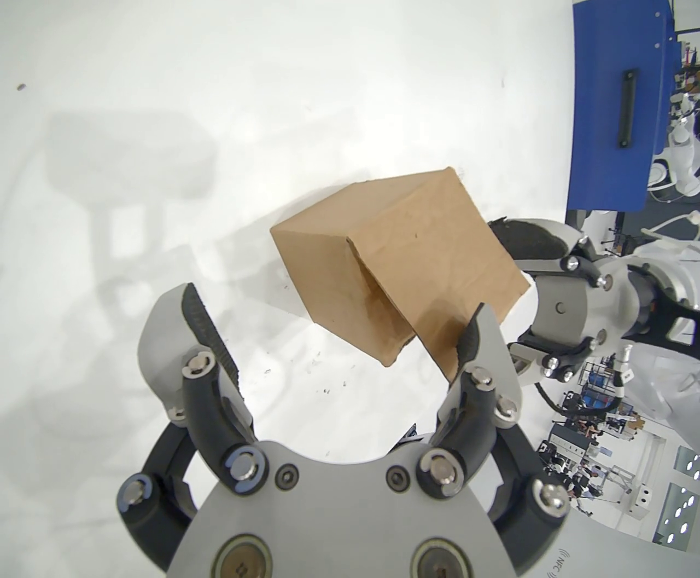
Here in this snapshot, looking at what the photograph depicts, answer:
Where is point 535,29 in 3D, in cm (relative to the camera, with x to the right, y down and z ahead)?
(25.6, -35.1, 30.6)

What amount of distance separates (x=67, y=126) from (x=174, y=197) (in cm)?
5.0

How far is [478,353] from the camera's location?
0.091 m

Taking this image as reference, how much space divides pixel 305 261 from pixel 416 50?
0.208m

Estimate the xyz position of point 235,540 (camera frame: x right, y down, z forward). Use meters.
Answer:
(-0.021, 0.048, 0.048)

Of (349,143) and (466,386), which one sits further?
(349,143)

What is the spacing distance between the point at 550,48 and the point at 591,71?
0.193 meters

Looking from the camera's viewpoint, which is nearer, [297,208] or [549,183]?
[297,208]

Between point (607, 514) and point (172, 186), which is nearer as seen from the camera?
point (172, 186)

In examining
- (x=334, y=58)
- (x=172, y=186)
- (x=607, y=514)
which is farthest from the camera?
(x=607, y=514)

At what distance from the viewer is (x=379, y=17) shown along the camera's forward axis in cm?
17.6

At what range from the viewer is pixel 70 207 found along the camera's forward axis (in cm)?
10.9

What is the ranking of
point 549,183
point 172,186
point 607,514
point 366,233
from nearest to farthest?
point 366,233, point 172,186, point 549,183, point 607,514

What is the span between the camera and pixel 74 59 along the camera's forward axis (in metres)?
0.096

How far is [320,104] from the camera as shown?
0.167 metres

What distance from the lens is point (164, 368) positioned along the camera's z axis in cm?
7.4

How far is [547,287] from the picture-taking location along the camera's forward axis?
0.624 feet

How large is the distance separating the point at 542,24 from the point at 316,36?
393 millimetres

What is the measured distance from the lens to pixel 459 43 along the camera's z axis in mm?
230

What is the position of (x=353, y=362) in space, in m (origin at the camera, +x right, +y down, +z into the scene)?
(0.012, 0.063, 0.246)

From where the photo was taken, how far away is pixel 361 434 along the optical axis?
28.2cm

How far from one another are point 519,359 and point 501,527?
0.156 meters

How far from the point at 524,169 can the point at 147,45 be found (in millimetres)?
447
